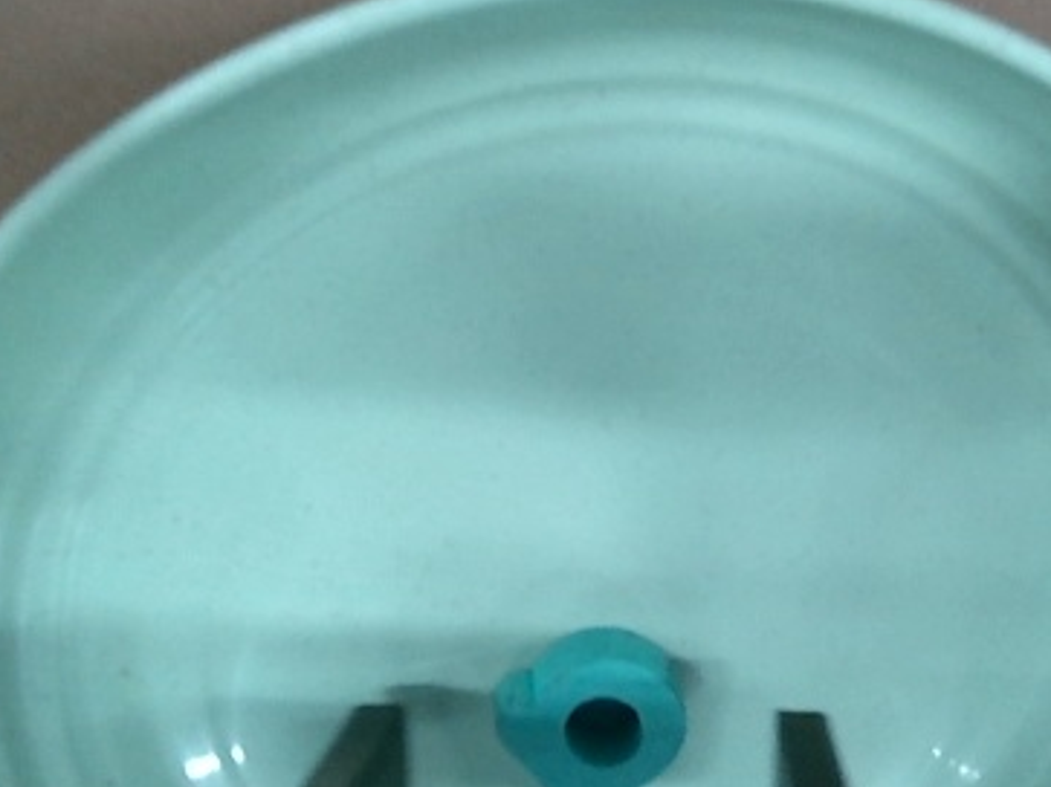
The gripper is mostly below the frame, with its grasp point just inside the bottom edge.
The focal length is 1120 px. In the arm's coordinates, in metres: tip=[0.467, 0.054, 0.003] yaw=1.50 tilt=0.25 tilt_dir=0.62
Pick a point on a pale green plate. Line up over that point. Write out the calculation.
Pale green plate: pixel (606, 218)
Where the gripper would land: (596, 770)
Gap right in the picture ≈ 0.003 m
Gap up in the picture ≈ 0.081 m
Picture right, in the arm's axes = (cos(yaw), sin(yaw)) = (cos(1.50), sin(1.50)) = (0.071, 0.997)
Picture up, in the arm's axes = (-sin(yaw), cos(yaw)) = (-0.997, 0.071)
Move = gap right × picture right + gap up × picture up = 0.003 × (0.071, 0.997) + 0.081 × (-0.997, 0.071) = (-0.081, 0.009) m
New position = tip + move = (0.467, 0.054) + (-0.081, 0.009) = (0.386, 0.063) m
Length of the move = √((-0.081)² + 0.009²) = 0.081 m
Lined up to begin with (within 0.02 m)? 0.081 ≥ 0.02, so no
